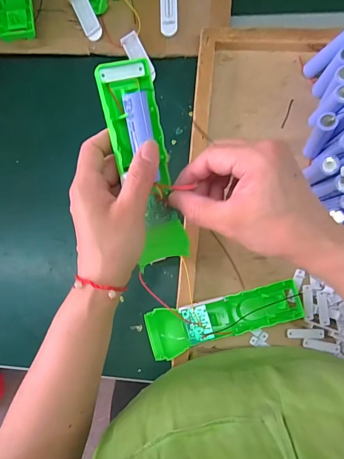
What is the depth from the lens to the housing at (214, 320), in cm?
35.4
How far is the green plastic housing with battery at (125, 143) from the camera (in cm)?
27.1
